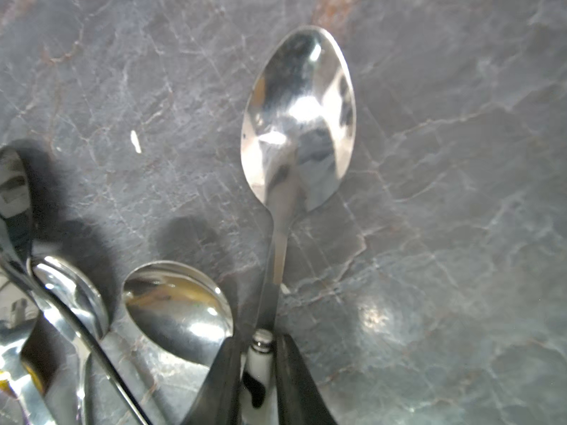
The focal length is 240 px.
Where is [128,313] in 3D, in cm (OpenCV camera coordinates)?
(-6.4, 3.9, 9.2)

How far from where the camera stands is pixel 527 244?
0.090m

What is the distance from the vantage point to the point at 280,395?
0.070 meters

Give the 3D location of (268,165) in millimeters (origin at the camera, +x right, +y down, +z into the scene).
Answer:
(-6, -16, 86)

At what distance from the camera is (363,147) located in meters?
0.089

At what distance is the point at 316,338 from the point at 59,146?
5.22 inches

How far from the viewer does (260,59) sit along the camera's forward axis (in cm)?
8.7

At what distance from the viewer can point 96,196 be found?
0.095 m

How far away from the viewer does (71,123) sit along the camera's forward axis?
0.093 meters

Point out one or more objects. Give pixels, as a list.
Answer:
- mirror-bright steel spoon [297, 121]

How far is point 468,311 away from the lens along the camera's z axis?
3.67 inches

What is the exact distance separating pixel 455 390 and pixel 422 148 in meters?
0.084

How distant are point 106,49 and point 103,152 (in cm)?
3.8

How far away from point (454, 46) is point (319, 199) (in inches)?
2.49

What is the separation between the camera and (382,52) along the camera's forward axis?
86 mm
